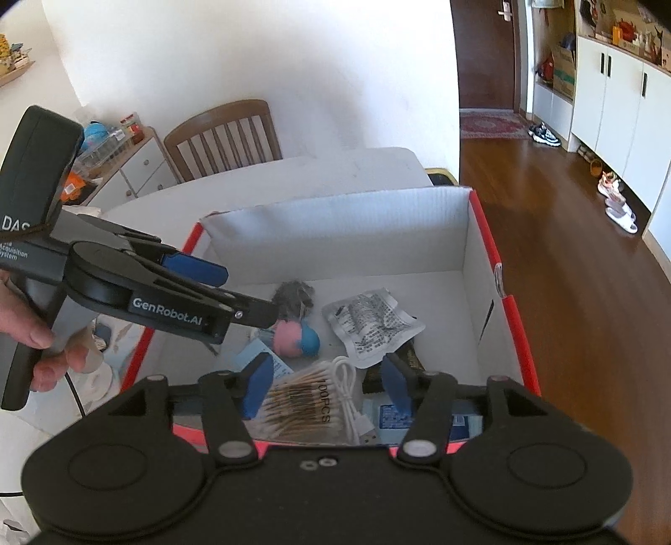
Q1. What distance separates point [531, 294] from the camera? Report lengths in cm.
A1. I'd say 106.8 cm.

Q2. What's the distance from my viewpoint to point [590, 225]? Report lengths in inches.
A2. I'd say 48.2 in.

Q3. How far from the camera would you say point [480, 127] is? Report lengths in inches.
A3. Roughly 79.2 in from the viewpoint.

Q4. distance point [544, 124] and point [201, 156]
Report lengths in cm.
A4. Close to 250.4 cm.

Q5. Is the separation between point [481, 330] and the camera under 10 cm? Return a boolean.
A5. False

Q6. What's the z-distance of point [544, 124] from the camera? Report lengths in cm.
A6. It's roughly 183.3 cm from the lens.

